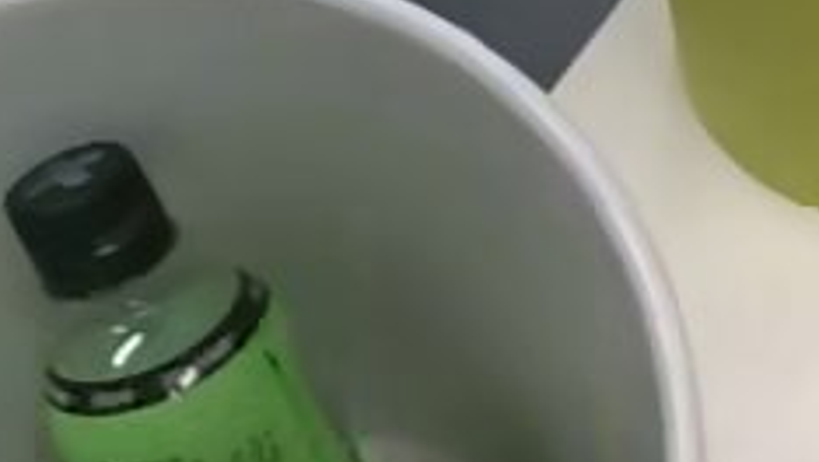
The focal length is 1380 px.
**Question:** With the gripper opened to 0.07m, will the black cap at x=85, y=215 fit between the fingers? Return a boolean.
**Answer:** true

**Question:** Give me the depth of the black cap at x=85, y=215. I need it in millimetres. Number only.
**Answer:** 289

